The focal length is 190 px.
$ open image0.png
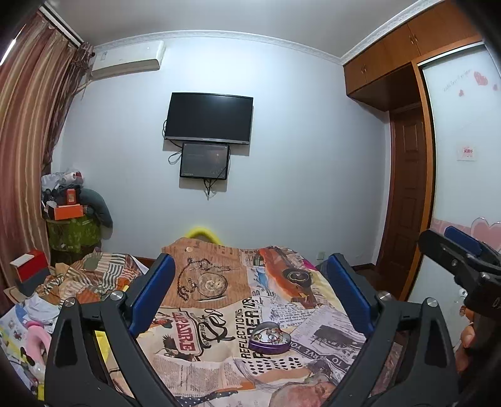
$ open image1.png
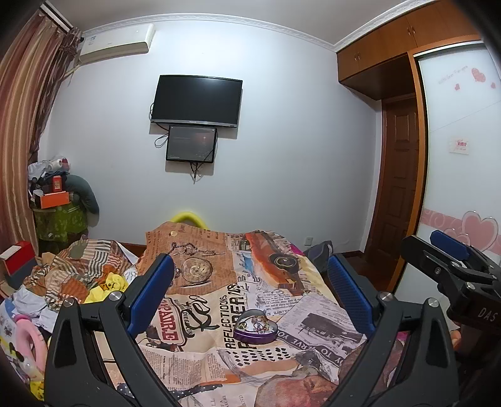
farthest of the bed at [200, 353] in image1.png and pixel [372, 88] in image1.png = pixel [372, 88] in image1.png
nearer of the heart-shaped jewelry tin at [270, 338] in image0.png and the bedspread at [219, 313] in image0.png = heart-shaped jewelry tin
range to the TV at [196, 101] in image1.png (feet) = 4.4
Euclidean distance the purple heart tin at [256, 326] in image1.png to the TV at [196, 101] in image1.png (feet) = 5.0
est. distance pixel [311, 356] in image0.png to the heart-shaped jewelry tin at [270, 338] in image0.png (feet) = 0.4
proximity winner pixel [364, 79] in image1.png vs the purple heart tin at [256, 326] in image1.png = purple heart tin at [256, 326] in image1.png
